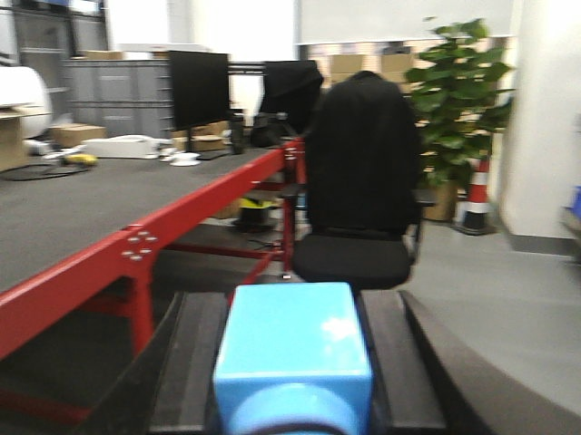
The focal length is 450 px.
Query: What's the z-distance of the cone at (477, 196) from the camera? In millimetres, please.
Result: roughly 3093 millimetres
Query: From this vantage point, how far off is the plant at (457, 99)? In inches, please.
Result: roughly 120.6 inches
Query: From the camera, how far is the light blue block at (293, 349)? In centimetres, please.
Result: roughly 8.6 centimetres
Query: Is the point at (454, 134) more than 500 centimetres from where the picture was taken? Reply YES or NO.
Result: NO
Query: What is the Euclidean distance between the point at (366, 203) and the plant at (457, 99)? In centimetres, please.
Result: roughly 147.3 centimetres
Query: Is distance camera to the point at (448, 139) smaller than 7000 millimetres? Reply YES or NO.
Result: YES
